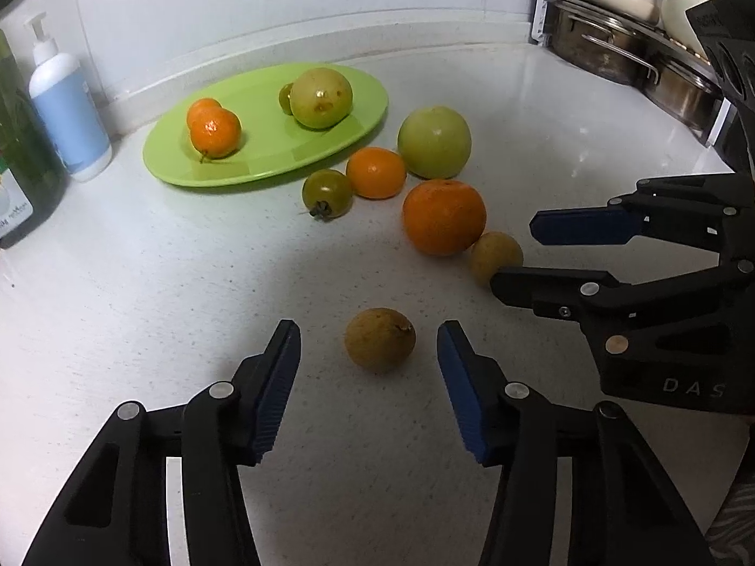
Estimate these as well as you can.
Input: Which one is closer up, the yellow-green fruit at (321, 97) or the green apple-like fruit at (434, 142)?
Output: green apple-like fruit
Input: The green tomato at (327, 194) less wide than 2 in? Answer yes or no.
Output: Yes.
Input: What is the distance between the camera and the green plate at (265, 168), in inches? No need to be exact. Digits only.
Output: 8
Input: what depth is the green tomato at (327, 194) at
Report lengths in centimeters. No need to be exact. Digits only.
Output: 18
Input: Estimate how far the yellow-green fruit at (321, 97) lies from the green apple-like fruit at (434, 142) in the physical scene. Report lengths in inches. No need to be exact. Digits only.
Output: 4
